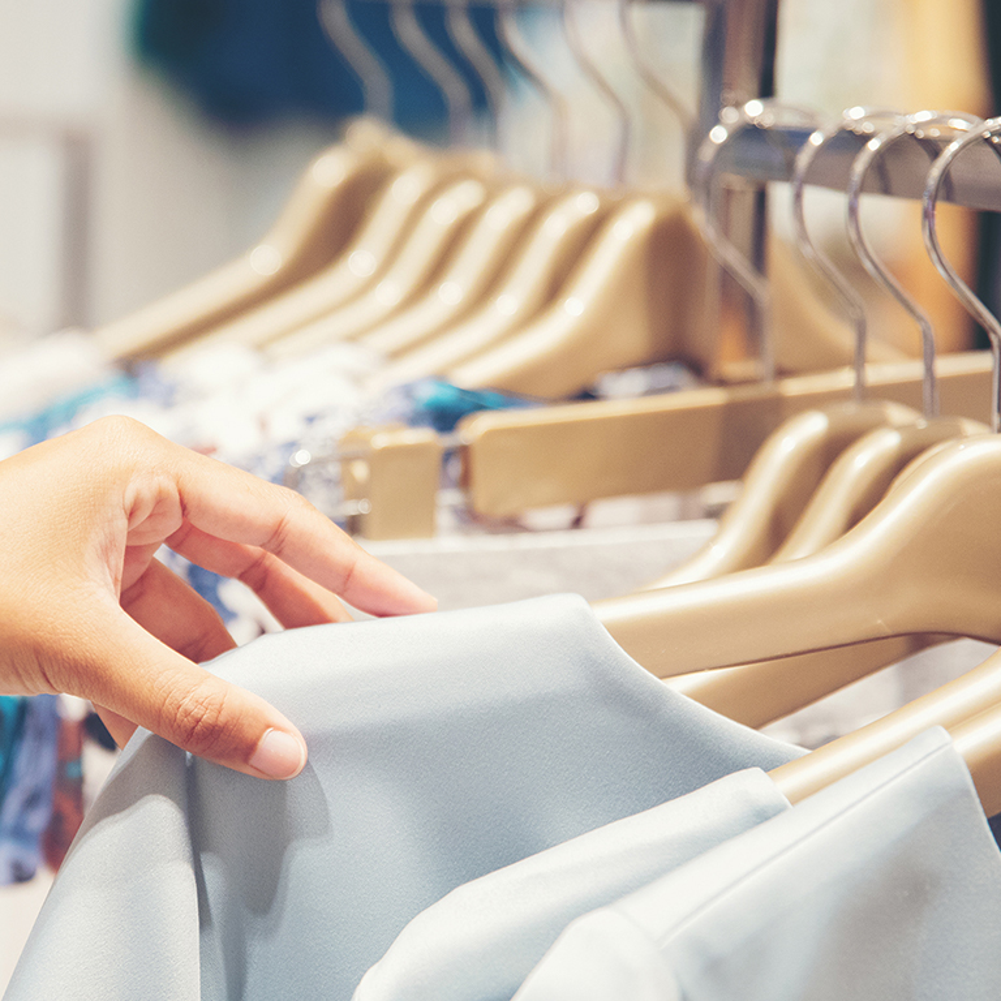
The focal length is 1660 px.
[request] is the hanger hook seen at <868, 252> thinner than 40 mm across
[reply] No
[request] Check the length of the hanger hook seen at <868, 252>. In mm, please. Digits only.
[reply] 100
